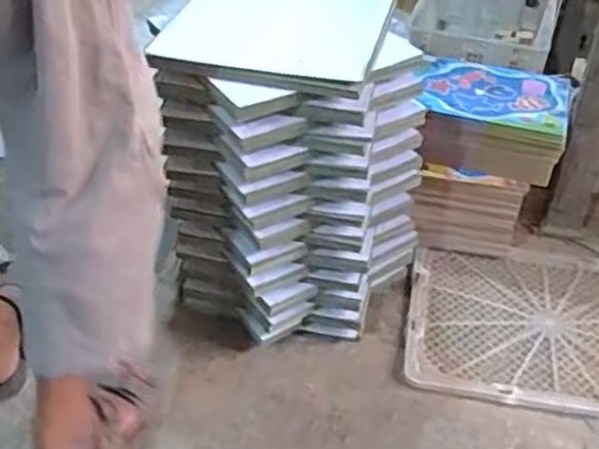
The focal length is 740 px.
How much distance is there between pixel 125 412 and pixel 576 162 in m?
0.898

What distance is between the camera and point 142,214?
92.5 centimetres

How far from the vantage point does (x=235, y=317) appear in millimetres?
1263

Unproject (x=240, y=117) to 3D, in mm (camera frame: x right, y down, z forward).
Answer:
(-76, -141, 954)

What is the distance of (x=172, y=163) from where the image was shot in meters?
1.108

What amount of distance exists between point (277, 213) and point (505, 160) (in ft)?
1.535

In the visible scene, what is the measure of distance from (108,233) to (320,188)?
1.044 ft

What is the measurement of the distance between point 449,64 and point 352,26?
1.362 ft

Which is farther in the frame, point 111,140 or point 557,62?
point 557,62

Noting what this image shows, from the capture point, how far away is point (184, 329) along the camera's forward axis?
1.270m

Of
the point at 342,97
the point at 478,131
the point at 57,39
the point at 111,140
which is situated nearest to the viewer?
the point at 57,39

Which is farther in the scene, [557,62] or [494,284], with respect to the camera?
[557,62]

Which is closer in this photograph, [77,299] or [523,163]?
[77,299]

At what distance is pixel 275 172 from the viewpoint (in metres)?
1.016

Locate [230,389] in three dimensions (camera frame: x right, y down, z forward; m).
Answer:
(-0.108, 0.255, 1.195)

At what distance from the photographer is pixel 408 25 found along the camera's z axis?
1.865 metres

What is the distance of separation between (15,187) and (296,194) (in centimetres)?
37.8

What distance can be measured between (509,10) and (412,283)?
1.147 m

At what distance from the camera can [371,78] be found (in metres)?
0.989

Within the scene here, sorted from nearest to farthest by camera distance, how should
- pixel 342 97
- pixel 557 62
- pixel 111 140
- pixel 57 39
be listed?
pixel 57 39 < pixel 111 140 < pixel 342 97 < pixel 557 62

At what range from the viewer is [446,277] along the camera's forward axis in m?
1.382

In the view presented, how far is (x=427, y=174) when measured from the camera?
134.8 cm

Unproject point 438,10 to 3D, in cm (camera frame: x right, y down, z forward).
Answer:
(42.0, -64.7, 217.8)
